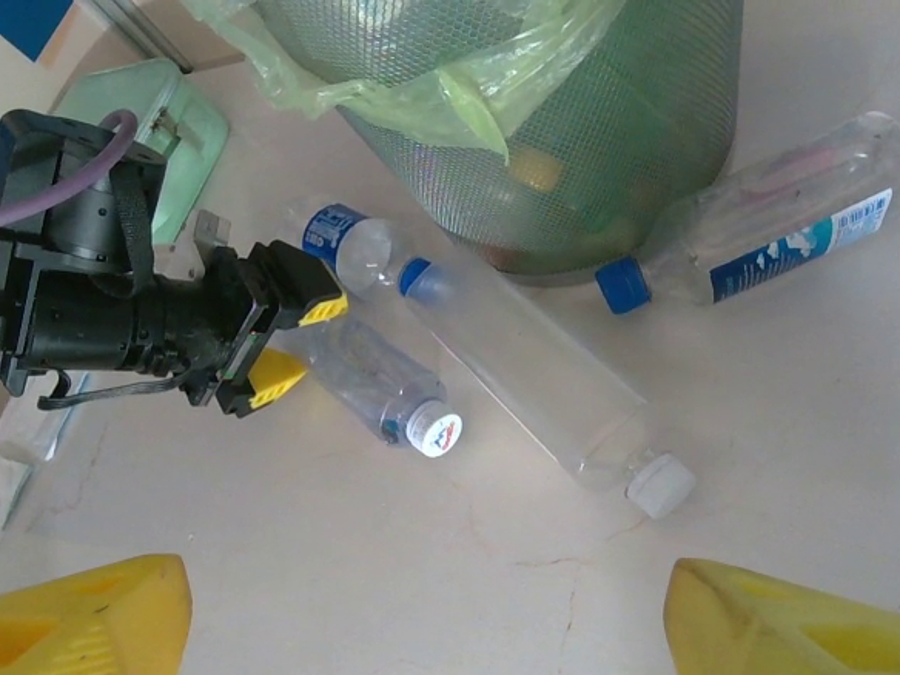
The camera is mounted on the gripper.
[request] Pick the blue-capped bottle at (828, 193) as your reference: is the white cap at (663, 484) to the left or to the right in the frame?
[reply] Left
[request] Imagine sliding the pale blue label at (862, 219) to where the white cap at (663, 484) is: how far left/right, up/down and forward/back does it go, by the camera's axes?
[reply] 109 millimetres to the left, 134 millimetres down and 13 millimetres back
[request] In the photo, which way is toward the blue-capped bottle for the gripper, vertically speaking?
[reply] Up
